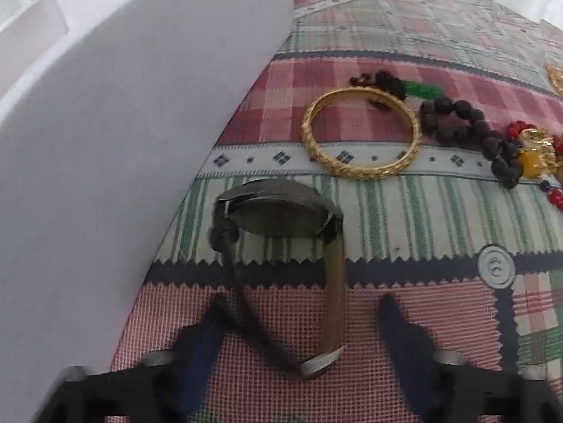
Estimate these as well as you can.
At which pixel can you see a dark wristwatch, and how far away, in millimetres?
=> (x=277, y=218), 115mm
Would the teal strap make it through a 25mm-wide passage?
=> This photo doesn't show any teal strap.
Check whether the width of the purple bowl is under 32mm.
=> I can't see the purple bowl here.
